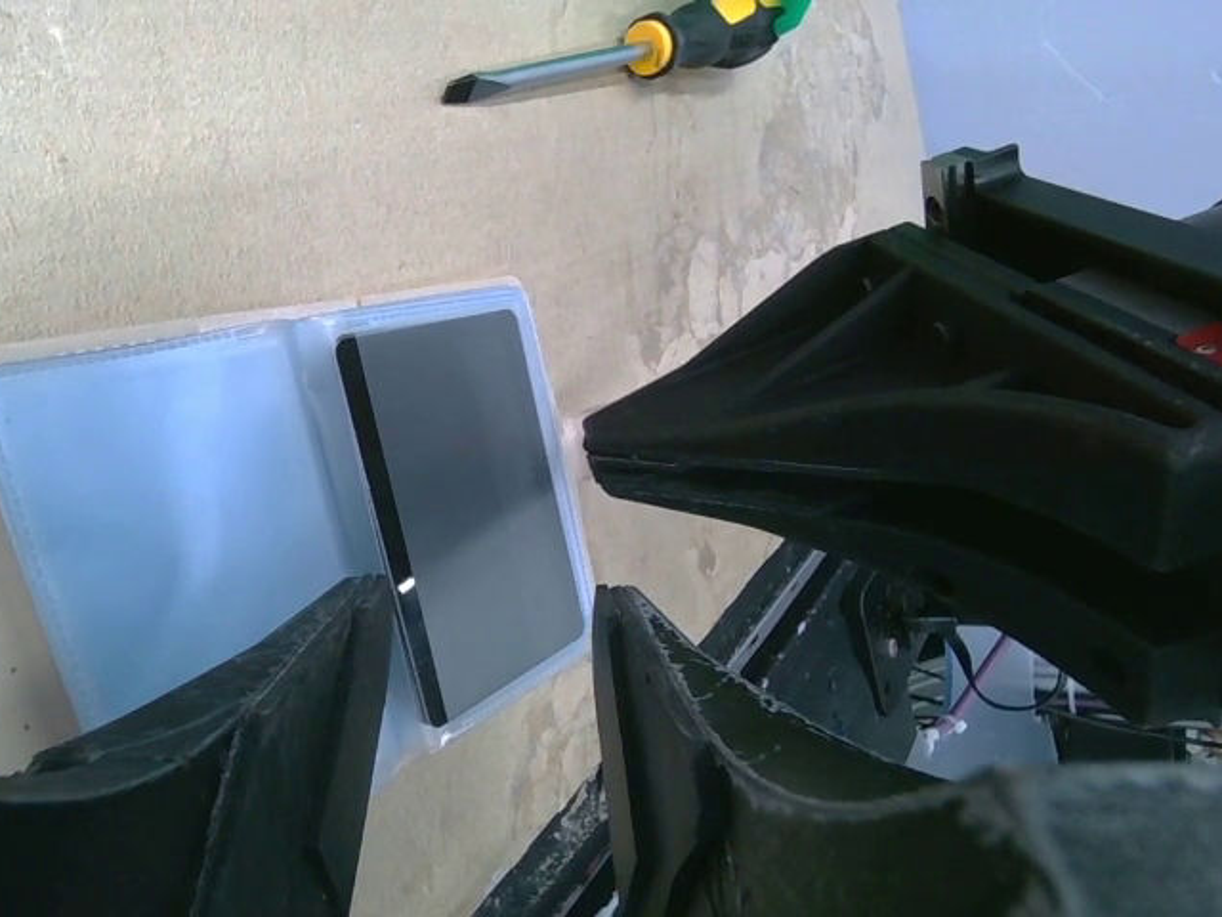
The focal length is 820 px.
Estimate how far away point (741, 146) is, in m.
0.356
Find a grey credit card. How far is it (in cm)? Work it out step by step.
Position in the image: (434, 377)
Opposite edges: (424, 326), (507, 683)
Apparent size = sqrt((507 - 424)^2 + (683 - 326)^2) = 367 px
True size: about 8.5 cm
Depth = focal length * true size / apparent size = 820 * 8.5 / 367 = 19.0 cm
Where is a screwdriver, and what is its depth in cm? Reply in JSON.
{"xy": [665, 42], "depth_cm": 27.3}
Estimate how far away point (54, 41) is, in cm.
14.1
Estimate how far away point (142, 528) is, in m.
0.136
